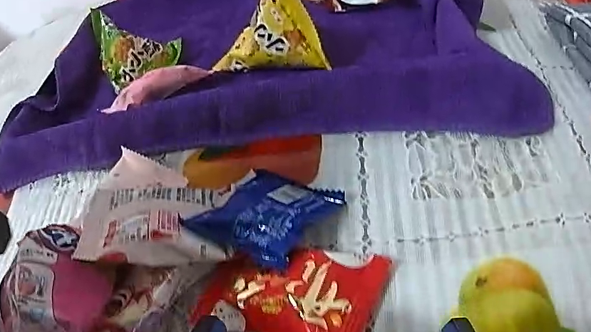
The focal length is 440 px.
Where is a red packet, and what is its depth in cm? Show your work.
Location: (308, 298)
Edges: (231, 266), (372, 319)
Size in pixels = √((372 - 231)² + (319 - 266)²) = 151 px
Physical size ≈ 6.4 cm
Distance = focal length · physical size / size in pixels = 440 · 6.4 / 151 = 18.6 cm
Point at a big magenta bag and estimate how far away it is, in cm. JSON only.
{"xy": [62, 313], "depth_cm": 15.0}
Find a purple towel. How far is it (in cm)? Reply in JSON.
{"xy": [396, 85], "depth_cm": 22.3}
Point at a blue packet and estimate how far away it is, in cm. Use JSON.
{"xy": [265, 220], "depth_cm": 18.7}
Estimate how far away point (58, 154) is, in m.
0.26
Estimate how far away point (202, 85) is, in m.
0.29
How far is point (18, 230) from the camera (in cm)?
25.6
